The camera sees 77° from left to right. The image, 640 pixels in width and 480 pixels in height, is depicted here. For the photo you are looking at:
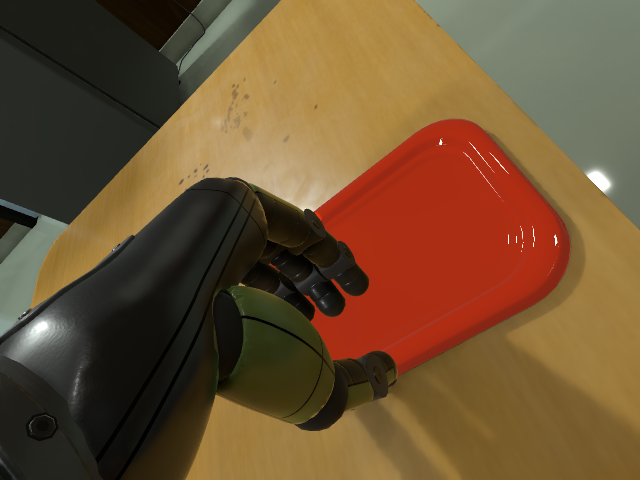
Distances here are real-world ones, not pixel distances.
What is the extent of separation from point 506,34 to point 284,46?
0.650 meters

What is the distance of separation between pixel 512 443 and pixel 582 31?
0.831 meters

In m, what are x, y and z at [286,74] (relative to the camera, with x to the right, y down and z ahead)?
(-0.031, -0.151, 0.366)

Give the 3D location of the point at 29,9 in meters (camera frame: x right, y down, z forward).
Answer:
(-0.918, -0.728, 1.271)

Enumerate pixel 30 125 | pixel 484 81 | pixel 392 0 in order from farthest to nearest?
pixel 30 125 → pixel 392 0 → pixel 484 81

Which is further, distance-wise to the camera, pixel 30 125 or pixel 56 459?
pixel 30 125

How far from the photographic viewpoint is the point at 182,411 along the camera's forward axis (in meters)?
0.076

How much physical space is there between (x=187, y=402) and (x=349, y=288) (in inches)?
5.01

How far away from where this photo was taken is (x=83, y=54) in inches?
53.63

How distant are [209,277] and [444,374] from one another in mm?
127

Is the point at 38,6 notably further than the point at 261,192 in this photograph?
Yes

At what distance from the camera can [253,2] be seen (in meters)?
1.731

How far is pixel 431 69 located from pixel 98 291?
24.0 centimetres

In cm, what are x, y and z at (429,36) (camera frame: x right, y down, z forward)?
(7.3, -13.6, 26.8)

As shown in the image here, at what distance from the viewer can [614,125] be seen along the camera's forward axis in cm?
63.1

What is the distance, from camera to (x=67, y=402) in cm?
6.5

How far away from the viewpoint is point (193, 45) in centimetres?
199.3

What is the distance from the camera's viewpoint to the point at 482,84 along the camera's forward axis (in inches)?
8.91

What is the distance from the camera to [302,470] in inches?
8.07

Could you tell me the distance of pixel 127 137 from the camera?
4.635 feet

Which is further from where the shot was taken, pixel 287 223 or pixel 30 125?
pixel 30 125

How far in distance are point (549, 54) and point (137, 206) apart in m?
0.763

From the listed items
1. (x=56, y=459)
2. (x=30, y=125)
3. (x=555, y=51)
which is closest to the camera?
(x=56, y=459)
